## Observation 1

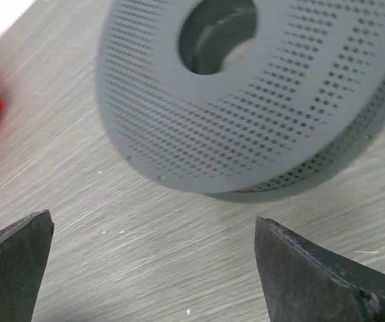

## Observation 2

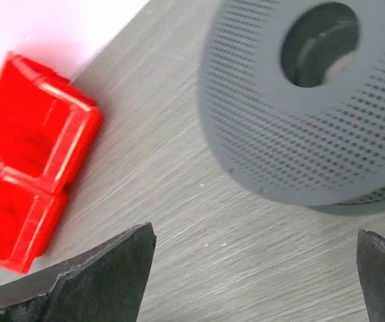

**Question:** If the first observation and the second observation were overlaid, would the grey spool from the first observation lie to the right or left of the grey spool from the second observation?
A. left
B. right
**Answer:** A. left

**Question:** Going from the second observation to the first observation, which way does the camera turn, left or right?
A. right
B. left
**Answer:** A. right

